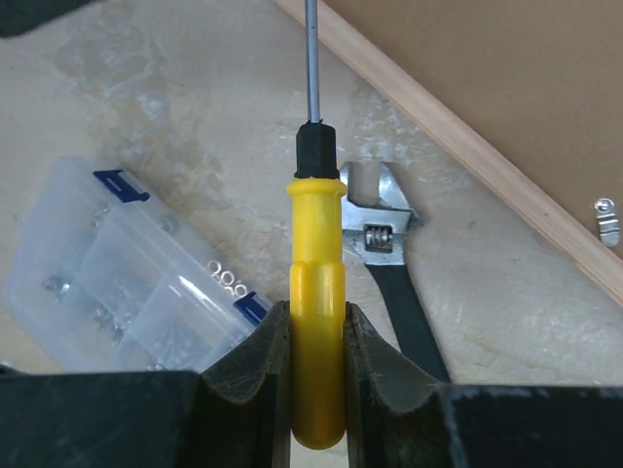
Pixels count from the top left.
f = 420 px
Q: Estimate the distance from the camera to the yellow-handled screwdriver at 316,283. In cm, please. A rough figure will do. Digits only.
A: 12
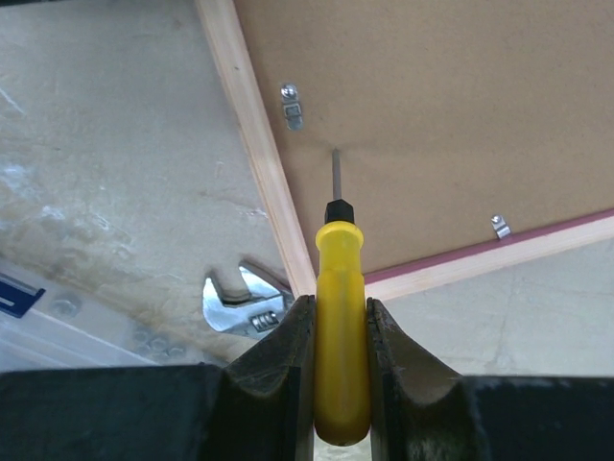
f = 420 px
Q: Estimate the distance from the camera to the wrench at 246,307. In cm, please. A rough figure will do. Digits only.
A: 26
